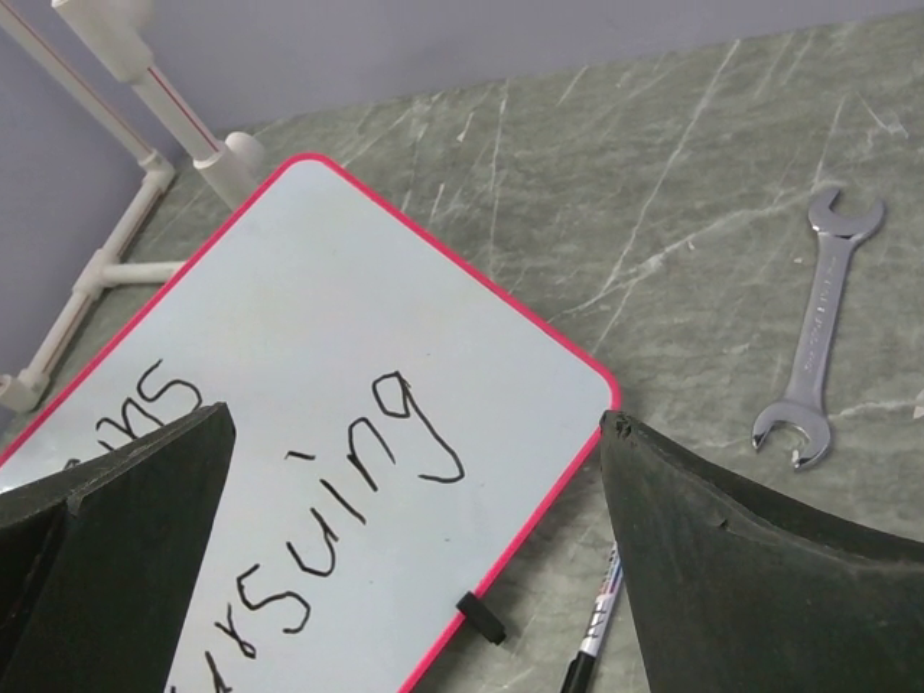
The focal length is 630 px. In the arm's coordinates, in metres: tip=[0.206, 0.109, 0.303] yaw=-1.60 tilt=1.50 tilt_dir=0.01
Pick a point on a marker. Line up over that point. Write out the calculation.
Marker: at (592, 638)
Going straight down, the gripper lands at: (637, 642)
Gap right in the image ≈ -0.025 m
Gap up in the image ≈ 0.003 m
Image right, in the arm's axes = (cos(yaw), sin(yaw)) = (cos(-1.60), sin(-1.60)) = (-0.029, -1.000)
Image up, in the arm's axes = (-sin(yaw), cos(yaw)) = (1.000, -0.029)
Move = gap right × image right + gap up × image up = -0.025 × (-0.029, -1.000) + 0.003 × (1.000, -0.029) = (0.004, 0.025) m
New position = tip + move = (0.206, 0.109) + (0.004, 0.025) = (0.210, 0.134) m
Length of the move = √(0.004² + 0.025²) = 0.025 m
Lined up before the move (within 0.02 m)? 0.025 ≥ 0.02, so no
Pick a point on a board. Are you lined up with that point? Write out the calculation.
Board: at (417, 403)
Going straight down, the gripper lands at: (637, 642)
Gap right in the image ≈ -0.104 m
Gap up in the image ≈ 0.141 m
Image right, in the arm's axes = (cos(yaw), sin(yaw)) = (cos(-1.60), sin(-1.60)) = (-0.029, -1.000)
Image up, in the arm's axes = (-sin(yaw), cos(yaw)) = (1.000, -0.029)
Move = gap right × image right + gap up × image up = -0.104 × (-0.029, -1.000) + 0.141 × (1.000, -0.029) = (0.144, 0.100) m
New position = tip + move = (0.206, 0.109) + (0.144, 0.100) = (0.350, 0.209) m
Length of the move = √(0.144² + 0.100²) = 0.175 m
Lined up (within 0.02 m)? 0.175 ≥ 0.02, so no
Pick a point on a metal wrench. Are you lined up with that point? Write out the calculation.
Metal wrench: at (843, 231)
Going straight down, the gripper lands at: (637, 642)
Gap right in the image ≈ 0.192 m
Gap up in the image ≈ 0.254 m
Image right, in the arm's axes = (cos(yaw), sin(yaw)) = (cos(-1.60), sin(-1.60)) = (-0.029, -1.000)
Image up, in the arm's axes = (-sin(yaw), cos(yaw)) = (1.000, -0.029)
Move = gap right × image right + gap up × image up = 0.192 × (-0.029, -1.000) + 0.254 × (1.000, -0.029) = (0.248, -0.199) m
New position = tip + move = (0.206, 0.109) + (0.248, -0.199) = (0.454, -0.090) m
Length of the move = √(0.248² + (-0.199)²) = 0.318 m
Lined up (within 0.02 m)? 0.318 ≥ 0.02, so no
